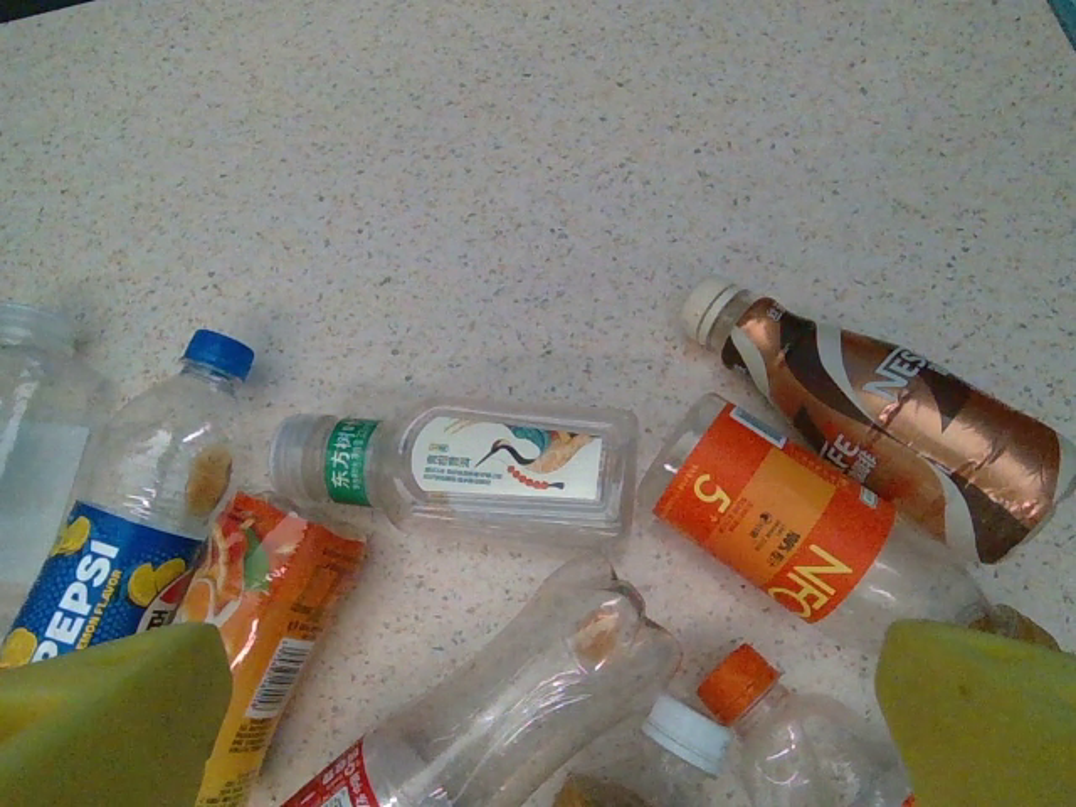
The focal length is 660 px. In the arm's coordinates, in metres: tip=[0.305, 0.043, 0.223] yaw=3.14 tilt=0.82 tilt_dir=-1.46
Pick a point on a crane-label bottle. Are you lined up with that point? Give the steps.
Crane-label bottle: at (479, 463)
Going straight down, the gripper lands at: (603, 652)
Error right in the picture ≈ -0.045 m
Error up in the picture ≈ 0.072 m
Picture right, in the arm's axes = (cos(yaw), sin(yaw)) = (cos(3.14), sin(3.14)) = (-1.000, 0.002)
Picture up, in the arm's axes = (-sin(yaw), cos(yaw)) = (-0.002, -1.000)
Move = error right × picture right + error up × picture up = -0.045 × (-1.000, 0.002) + 0.072 × (-0.002, -1.000) = (0.045, -0.072) m
Goal = tip + move = (0.305, 0.043) + (0.045, -0.072) = (0.350, -0.029) m
Length of the move = √(0.045² + (-0.072)²) = 0.085 m
Lined up (within 0.02 m)? 0.085 ≥ 0.02, so no
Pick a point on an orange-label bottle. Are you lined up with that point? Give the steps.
Orange-label bottle: at (791, 530)
Going straight down, the gripper lands at: (603, 652)
Error right in the picture ≈ 0.072 m
Error up in the picture ≈ 0.042 m
Picture right, in the arm's axes = (cos(yaw), sin(yaw)) = (cos(3.14), sin(3.14)) = (-1.000, 0.002)
Picture up, in the arm's axes = (-sin(yaw), cos(yaw)) = (-0.002, -1.000)
Move = error right × picture right + error up × picture up = 0.072 × (-1.000, 0.002) + 0.042 × (-0.002, -1.000) = (-0.072, -0.042) m
Goal = tip + move = (0.305, 0.043) + (-0.072, -0.042) = (0.233, 0.001) m
Length of the move = √((-0.072)² + (-0.042)²) = 0.083 m
Lined up (within 0.02 m)? 0.083 ≥ 0.02, so no
